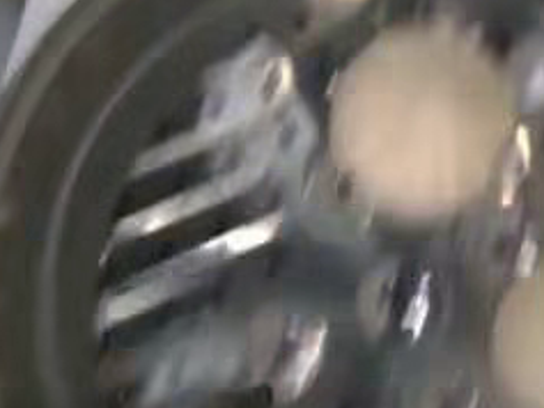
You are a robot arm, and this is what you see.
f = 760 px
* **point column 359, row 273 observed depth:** 31.6 centimeters.
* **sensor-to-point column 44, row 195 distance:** 30.9 centimeters.
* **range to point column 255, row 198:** 32.5 centimeters.
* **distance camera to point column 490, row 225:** 31.2 centimeters.
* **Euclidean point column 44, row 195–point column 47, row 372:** 6.9 centimeters.
